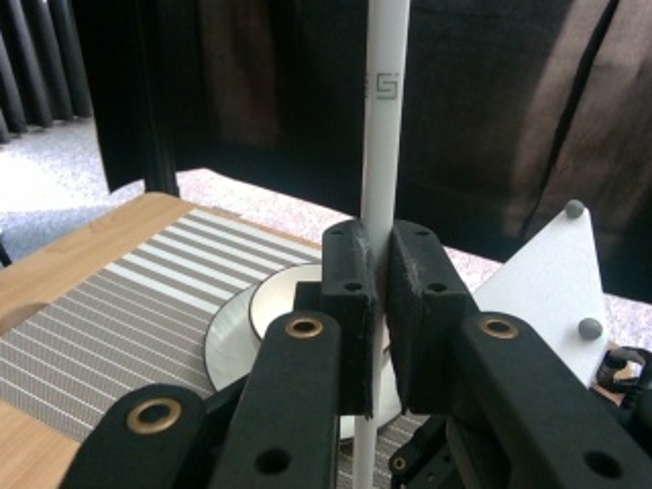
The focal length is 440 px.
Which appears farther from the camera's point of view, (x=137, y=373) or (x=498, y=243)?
(x=498, y=243)

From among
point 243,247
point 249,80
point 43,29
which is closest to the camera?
point 243,247

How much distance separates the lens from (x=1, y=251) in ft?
3.667

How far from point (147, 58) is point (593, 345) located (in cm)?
138.9

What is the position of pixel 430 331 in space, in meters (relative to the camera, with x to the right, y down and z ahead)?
(0.018, 0.015, 0.077)

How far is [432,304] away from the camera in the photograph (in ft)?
0.250

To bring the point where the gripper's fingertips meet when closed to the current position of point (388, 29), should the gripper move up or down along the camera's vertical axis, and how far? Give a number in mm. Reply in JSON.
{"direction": "up", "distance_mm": 49}

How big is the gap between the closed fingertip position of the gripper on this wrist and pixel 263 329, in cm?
22.7

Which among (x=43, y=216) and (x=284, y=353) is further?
(x=43, y=216)

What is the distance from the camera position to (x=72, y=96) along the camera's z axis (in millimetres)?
2235

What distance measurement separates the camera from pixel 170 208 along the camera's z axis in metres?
0.574

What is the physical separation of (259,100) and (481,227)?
783 millimetres

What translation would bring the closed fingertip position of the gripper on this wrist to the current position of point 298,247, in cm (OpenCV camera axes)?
(-4.4, -0.4, 41.5)

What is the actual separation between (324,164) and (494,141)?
0.510 metres

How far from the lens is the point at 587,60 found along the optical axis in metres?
0.996

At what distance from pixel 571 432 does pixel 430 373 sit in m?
0.031

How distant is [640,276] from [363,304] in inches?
55.34

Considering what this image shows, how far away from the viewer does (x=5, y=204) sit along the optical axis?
1607 millimetres

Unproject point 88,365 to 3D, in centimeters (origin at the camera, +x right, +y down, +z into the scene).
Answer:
(-19.3, 9.9, 36.1)

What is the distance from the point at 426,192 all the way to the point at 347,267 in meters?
1.264

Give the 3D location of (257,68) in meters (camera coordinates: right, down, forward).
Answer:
(-0.205, -0.532, 1.338)

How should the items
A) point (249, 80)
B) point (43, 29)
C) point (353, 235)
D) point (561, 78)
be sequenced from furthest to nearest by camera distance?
1. point (43, 29)
2. point (249, 80)
3. point (561, 78)
4. point (353, 235)

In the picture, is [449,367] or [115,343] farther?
[115,343]

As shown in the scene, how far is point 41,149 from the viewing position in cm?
199.6

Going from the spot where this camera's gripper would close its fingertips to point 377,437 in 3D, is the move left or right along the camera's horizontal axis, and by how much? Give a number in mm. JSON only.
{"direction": "right", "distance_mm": 27}

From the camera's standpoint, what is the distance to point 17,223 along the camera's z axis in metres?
1.521

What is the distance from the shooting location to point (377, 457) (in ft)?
1.038
